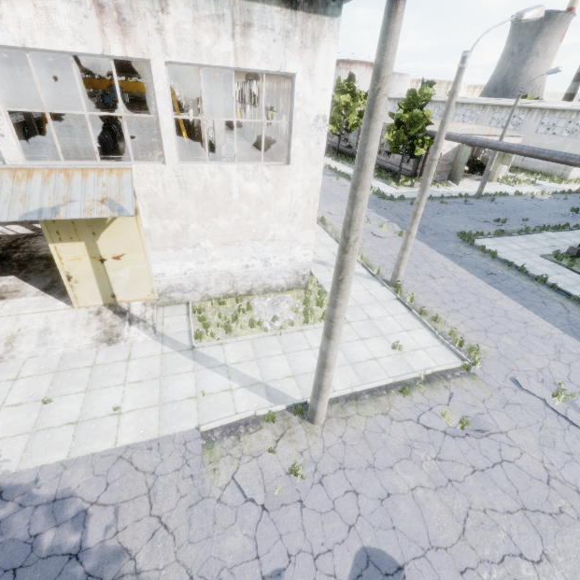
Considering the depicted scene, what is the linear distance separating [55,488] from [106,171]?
815cm

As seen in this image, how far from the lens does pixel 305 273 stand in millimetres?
13385

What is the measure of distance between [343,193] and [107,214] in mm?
23102

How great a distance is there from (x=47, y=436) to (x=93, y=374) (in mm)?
1999

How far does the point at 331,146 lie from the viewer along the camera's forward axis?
47175 millimetres

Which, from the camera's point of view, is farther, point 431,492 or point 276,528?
point 431,492

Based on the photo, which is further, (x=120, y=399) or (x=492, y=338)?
(x=492, y=338)

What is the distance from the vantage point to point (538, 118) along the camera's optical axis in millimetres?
42390

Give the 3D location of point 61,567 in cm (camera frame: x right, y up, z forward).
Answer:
(-422, -511, 544)

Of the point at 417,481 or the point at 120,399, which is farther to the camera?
the point at 120,399

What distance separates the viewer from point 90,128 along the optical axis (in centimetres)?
841

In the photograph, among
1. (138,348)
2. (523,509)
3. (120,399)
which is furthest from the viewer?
(138,348)

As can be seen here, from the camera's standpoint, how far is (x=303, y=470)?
23.5ft

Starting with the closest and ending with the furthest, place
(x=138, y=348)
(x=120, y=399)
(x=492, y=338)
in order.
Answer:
(x=120, y=399), (x=138, y=348), (x=492, y=338)

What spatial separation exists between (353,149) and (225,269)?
127 feet

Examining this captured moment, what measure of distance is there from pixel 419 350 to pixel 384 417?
136 inches

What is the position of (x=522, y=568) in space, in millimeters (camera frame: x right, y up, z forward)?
(4598, -5511, 5924)

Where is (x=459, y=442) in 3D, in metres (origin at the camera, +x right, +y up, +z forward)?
(4.54, -4.10, 8.06)

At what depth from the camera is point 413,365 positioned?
1029cm

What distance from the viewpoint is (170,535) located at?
19.5ft

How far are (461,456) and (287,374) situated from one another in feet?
16.9

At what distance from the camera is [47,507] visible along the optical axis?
6180 millimetres

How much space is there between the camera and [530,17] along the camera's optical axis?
9.63 m
